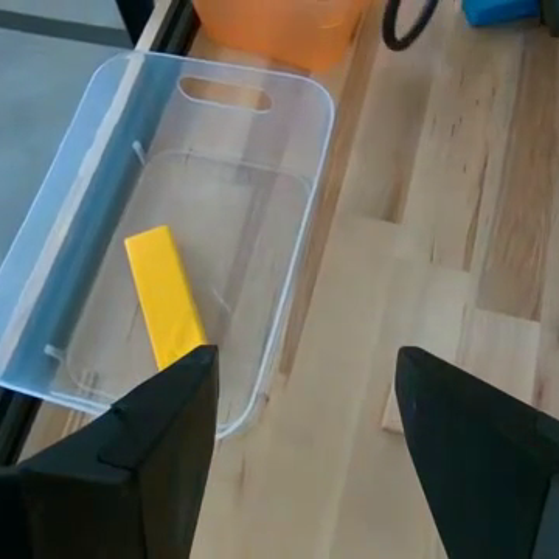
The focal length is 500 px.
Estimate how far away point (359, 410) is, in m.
0.28
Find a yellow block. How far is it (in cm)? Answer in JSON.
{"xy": [168, 305], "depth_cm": 29.7}
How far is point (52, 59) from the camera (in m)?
1.52
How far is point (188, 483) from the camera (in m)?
0.08
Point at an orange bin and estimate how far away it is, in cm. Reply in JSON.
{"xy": [295, 31], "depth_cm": 34.8}
